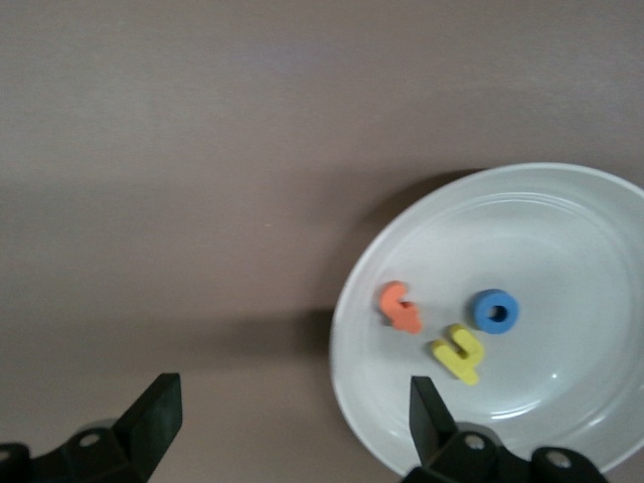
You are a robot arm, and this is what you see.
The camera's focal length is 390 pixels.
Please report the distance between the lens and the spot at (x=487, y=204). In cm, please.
20.4 cm.
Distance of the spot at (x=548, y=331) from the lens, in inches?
8.9 in.
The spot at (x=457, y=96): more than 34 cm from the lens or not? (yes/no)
No.
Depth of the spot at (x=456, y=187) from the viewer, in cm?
18.5 cm.
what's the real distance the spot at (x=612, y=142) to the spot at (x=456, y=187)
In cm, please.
9.5 cm.
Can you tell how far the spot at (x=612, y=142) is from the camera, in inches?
8.0 in.
